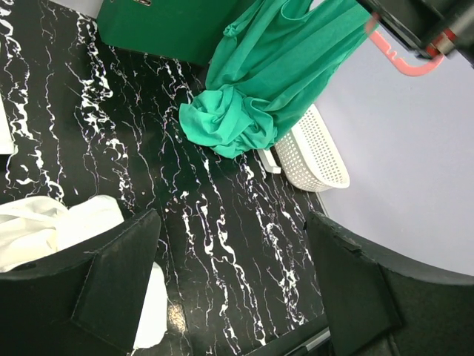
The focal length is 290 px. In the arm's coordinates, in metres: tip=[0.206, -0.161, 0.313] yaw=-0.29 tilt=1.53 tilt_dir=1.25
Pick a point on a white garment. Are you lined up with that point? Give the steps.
White garment: at (38, 226)
Going straight down, the gripper lands at: (76, 320)
Offset right in the picture ≈ -0.078 m
Offset up in the picture ≈ 0.082 m
Picture right, in the arm's axes = (cos(yaw), sin(yaw)) = (cos(-0.29), sin(-0.29)) = (0.958, -0.286)
Picture up, in the arm's axes = (-sin(yaw), cos(yaw)) = (0.286, 0.958)
Move = offset right * picture right + offset up * picture up = -0.078 * (0.958, -0.286) + 0.082 * (0.286, 0.958) = (-0.051, 0.101) m
New position = tip + move = (0.206, -0.161) + (-0.051, 0.101) = (0.155, -0.060) m
Length of the move = sqrt((-0.051)^2 + 0.101^2) = 0.113 m
Lined up (within 0.02 m)? 0.113 >= 0.02, so no
